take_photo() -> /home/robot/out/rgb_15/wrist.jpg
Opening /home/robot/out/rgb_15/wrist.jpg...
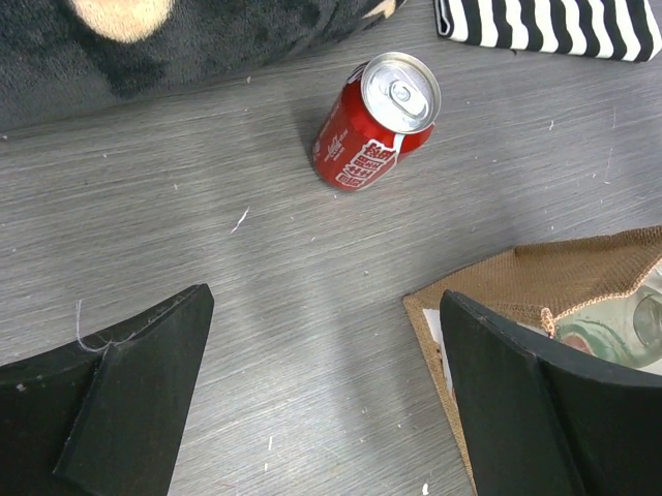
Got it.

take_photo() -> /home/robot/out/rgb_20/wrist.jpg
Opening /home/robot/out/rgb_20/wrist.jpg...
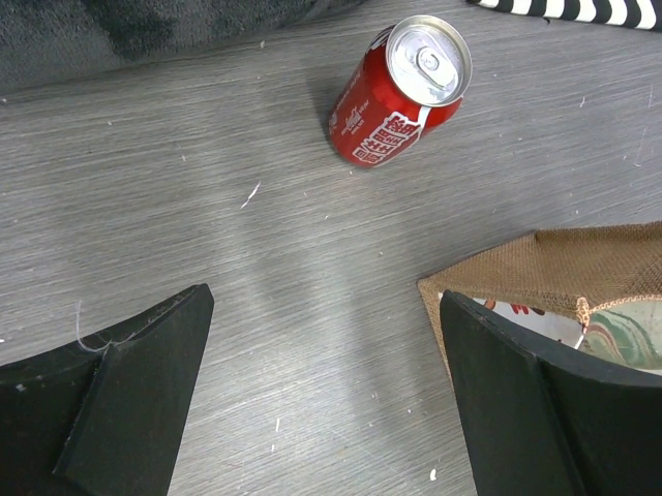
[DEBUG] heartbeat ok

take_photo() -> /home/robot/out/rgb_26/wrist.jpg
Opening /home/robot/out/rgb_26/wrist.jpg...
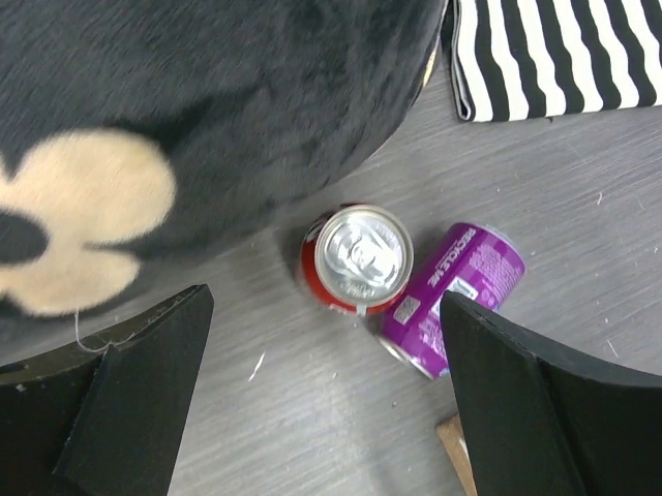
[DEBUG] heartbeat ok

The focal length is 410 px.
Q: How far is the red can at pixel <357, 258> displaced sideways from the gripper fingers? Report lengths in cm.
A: 1.6 centimetres to the right
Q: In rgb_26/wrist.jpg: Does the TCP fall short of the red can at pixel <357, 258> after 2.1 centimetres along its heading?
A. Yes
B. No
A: A
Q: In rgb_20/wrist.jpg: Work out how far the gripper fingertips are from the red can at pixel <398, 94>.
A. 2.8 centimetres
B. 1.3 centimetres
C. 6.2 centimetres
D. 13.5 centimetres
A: D
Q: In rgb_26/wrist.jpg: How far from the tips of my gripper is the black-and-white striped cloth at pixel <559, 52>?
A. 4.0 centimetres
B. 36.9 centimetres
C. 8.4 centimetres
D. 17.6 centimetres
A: B
